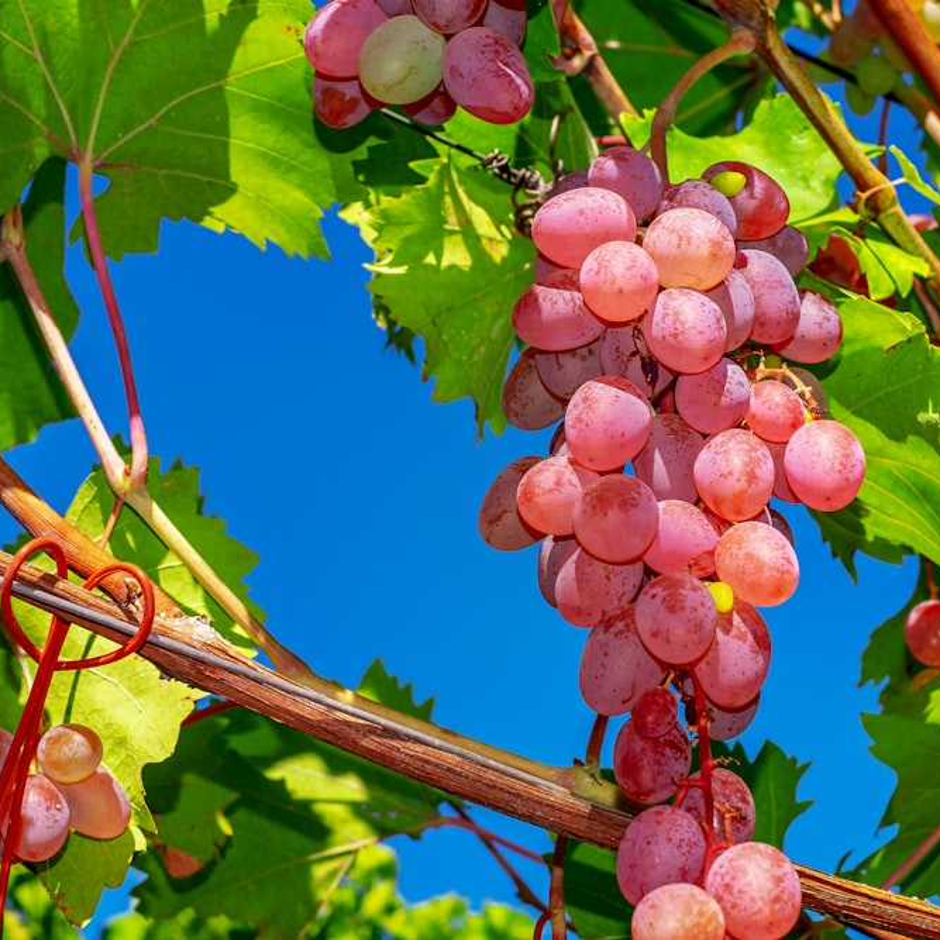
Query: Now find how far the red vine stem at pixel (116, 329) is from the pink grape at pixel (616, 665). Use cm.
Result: 17.0
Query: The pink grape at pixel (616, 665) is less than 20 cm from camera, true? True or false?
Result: false
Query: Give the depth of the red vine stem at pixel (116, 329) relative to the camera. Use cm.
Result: 58.2
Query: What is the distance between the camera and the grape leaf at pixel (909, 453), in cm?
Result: 59.4
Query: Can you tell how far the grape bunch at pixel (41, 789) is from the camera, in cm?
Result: 55.7
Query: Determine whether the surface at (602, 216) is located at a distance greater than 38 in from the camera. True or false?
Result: false
